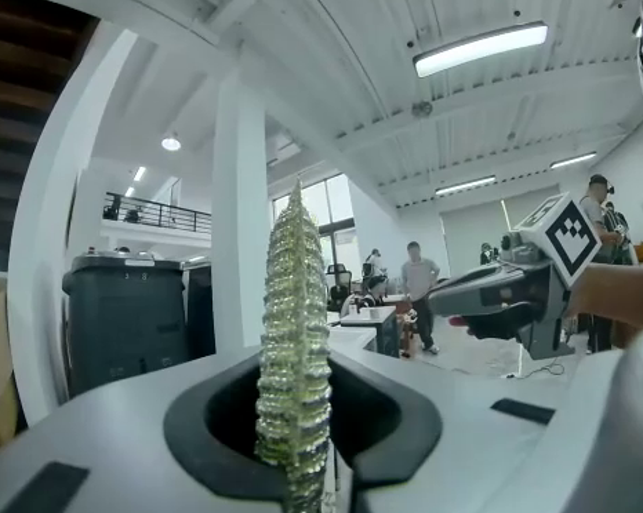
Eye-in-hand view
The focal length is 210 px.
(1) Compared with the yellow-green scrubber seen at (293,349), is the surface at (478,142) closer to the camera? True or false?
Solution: false
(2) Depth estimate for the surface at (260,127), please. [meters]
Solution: 1.145
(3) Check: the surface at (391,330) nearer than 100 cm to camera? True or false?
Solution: false
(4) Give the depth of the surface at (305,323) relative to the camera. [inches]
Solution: 2.9
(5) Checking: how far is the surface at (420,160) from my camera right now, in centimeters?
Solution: 341.3
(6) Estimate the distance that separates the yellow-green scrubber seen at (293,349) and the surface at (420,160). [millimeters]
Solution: 4172
